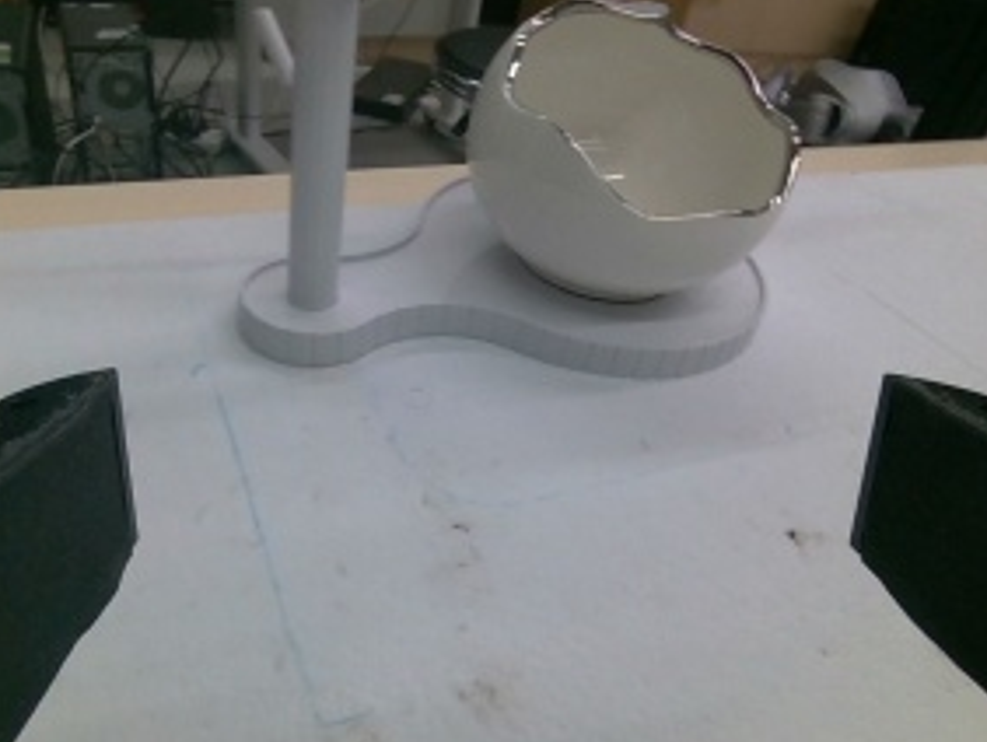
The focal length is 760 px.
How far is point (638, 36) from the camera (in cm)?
33.3
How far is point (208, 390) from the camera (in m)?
0.278
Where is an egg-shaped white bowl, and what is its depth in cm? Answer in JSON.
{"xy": [631, 138], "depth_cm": 36.5}
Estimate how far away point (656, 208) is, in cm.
36.0
